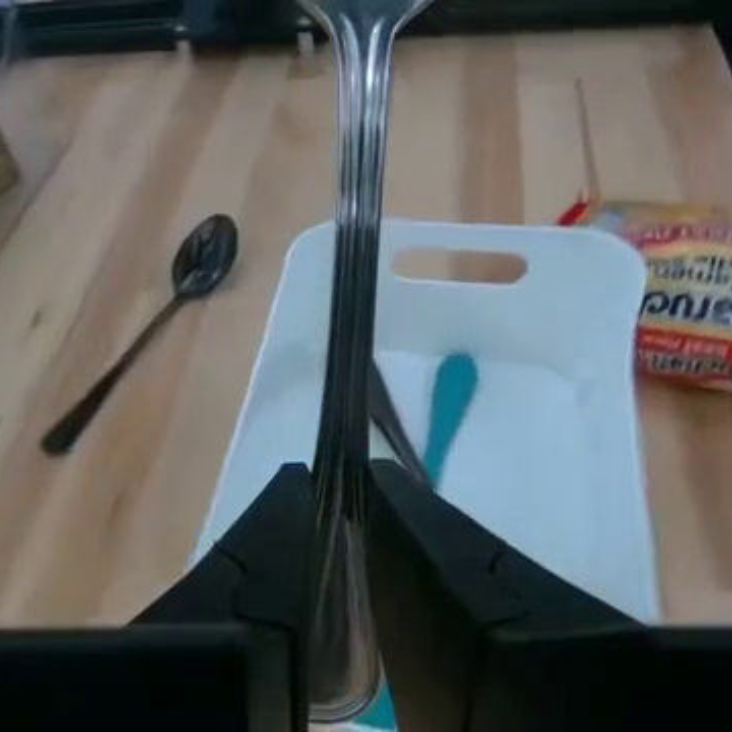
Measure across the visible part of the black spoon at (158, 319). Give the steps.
Real size ≈ 16.6 cm
Edge pixels: (58, 454), (232, 221)
Size in the image = √((232 − 58)² + (454 − 221)²) = 291 px
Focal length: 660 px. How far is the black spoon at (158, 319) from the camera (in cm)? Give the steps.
Distance = focal length × real size / size in the image = 660 × 16.6 / 291 = 37.6 cm
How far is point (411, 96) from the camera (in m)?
0.494
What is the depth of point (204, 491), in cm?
30.9
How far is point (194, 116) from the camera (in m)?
0.516
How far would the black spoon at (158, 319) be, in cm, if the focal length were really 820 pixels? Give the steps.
Distance = focal length × real size / size in the image = 820 × 16.6 / 291 = 46.8 cm
